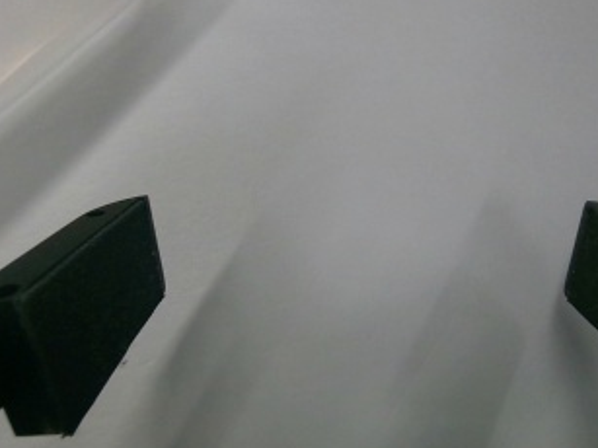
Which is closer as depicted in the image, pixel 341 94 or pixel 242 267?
pixel 242 267

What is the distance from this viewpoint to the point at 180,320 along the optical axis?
0.375 feet

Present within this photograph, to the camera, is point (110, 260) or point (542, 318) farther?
point (542, 318)

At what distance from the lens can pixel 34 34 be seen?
0.170 meters

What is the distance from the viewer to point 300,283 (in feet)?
0.378

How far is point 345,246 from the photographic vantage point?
0.118 m

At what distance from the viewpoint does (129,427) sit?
0.341 ft

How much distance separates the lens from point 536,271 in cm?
10.9

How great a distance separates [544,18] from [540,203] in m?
0.079

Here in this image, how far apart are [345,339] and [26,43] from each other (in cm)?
16.2

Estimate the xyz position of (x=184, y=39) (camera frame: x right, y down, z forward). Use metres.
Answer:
(-0.042, -0.068, 0.160)

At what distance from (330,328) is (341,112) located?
7.1 cm

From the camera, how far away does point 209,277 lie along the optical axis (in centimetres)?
11.9

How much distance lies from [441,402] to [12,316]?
8.7cm

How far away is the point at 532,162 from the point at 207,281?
10.2 cm

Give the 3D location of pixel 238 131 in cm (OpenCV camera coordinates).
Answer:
(-1.9, -3.0, 14.0)

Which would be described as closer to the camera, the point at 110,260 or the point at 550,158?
the point at 110,260

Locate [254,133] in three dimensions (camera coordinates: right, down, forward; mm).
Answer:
(-14, -29, 139)

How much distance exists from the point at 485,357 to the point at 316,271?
48 millimetres

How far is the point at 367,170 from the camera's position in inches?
5.05

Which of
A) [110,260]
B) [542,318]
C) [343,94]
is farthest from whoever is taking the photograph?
[343,94]

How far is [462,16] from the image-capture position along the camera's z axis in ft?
0.498

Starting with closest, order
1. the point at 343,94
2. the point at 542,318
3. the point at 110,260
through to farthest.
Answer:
the point at 110,260 < the point at 542,318 < the point at 343,94
